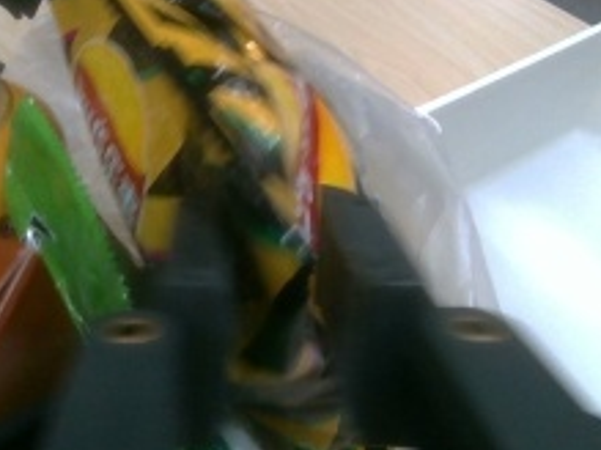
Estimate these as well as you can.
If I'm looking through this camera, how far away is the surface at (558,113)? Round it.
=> It's about 0.35m away.
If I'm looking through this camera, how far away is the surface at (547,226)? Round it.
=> It's about 0.34m away.
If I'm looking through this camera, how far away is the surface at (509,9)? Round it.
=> It's about 0.47m away.
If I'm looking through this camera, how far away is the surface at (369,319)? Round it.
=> It's about 0.08m away.
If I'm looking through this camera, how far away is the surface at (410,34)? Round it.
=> It's about 0.44m away.
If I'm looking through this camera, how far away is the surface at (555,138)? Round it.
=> It's about 0.37m away.
